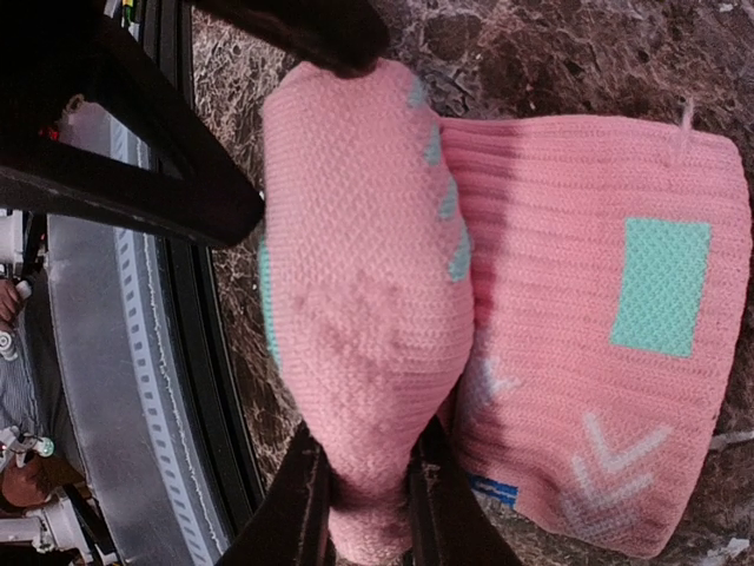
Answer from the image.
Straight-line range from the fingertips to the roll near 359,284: 3.4 cm.
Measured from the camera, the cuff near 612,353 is 5.8 cm away.
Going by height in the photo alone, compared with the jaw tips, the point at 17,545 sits lower.
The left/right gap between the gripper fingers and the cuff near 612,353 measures 4.0 cm to the right.
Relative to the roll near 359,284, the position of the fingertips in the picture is lower.
